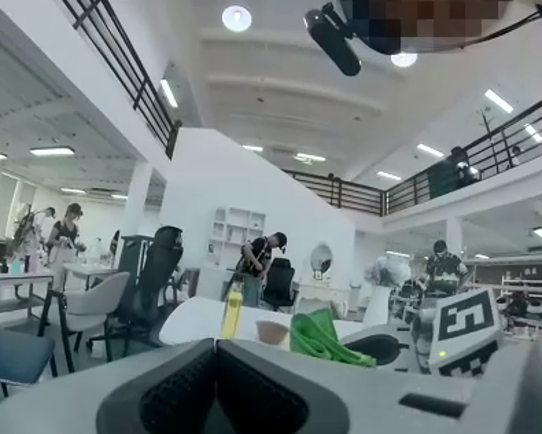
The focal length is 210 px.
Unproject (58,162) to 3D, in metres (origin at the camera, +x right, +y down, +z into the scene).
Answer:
(-4.503, -1.393, 2.971)

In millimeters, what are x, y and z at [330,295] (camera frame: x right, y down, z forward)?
(1011, 1265, 3345)

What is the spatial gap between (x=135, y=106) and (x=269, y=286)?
11.544 feet

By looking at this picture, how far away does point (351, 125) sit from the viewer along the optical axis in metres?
6.602

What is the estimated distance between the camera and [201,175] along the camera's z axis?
3.659 m

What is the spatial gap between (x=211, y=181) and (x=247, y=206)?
79.7 centimetres

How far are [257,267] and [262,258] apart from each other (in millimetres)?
141

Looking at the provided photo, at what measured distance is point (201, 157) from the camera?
3760mm

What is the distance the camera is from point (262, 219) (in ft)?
12.024

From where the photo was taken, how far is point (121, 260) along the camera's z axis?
6.897ft

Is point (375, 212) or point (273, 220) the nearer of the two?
point (273, 220)

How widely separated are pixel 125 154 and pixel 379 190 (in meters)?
6.357

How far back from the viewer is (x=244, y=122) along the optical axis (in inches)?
272.63

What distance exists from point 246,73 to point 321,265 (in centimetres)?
506.3

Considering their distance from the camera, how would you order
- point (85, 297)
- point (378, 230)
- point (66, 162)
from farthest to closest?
1. point (378, 230)
2. point (66, 162)
3. point (85, 297)

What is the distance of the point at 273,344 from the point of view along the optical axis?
0.582 metres

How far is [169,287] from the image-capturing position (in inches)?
70.05

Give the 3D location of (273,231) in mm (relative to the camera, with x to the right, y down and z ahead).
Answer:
(52, 250, 3683)

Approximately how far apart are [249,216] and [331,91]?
4433mm

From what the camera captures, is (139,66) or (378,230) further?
(378,230)

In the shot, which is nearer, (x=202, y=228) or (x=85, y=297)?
(x=85, y=297)

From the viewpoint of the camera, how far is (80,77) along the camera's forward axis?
1.208 meters

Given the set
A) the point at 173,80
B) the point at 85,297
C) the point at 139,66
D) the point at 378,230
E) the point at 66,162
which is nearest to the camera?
the point at 85,297
